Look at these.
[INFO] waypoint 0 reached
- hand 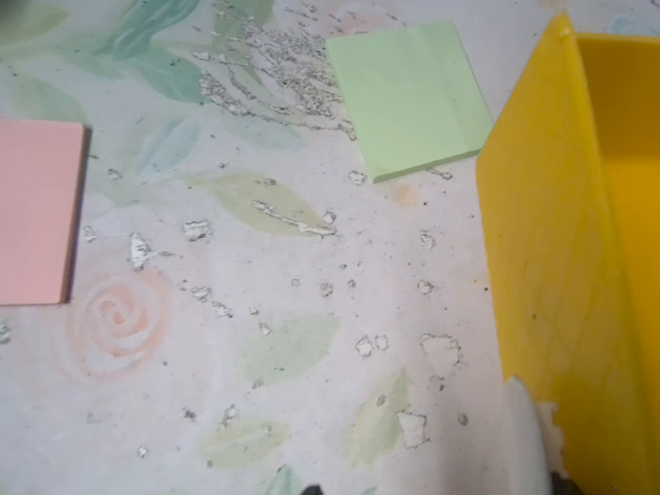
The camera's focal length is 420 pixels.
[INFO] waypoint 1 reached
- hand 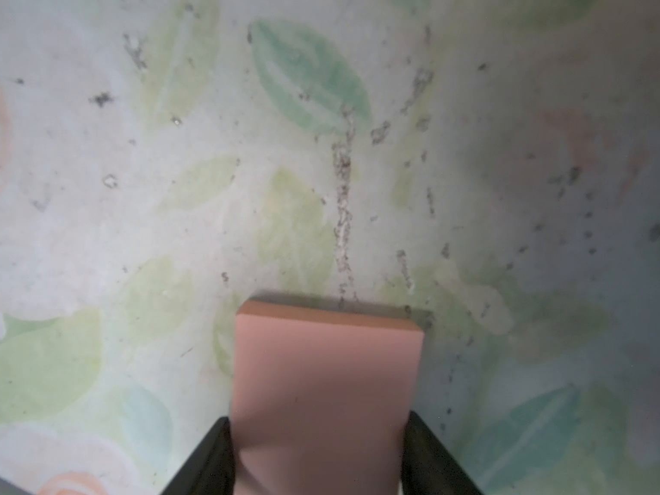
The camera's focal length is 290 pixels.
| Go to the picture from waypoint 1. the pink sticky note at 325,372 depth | 78 mm |
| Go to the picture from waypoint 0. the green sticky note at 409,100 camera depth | 237 mm |
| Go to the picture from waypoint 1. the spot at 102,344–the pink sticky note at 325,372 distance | 74 mm |
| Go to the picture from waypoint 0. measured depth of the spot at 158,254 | 214 mm |
